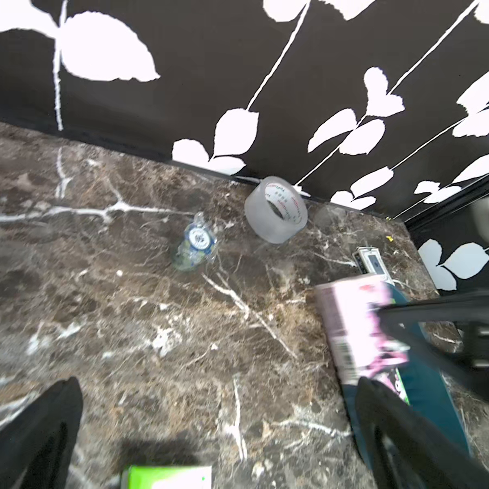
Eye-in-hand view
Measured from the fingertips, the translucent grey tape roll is 0.352 m away.
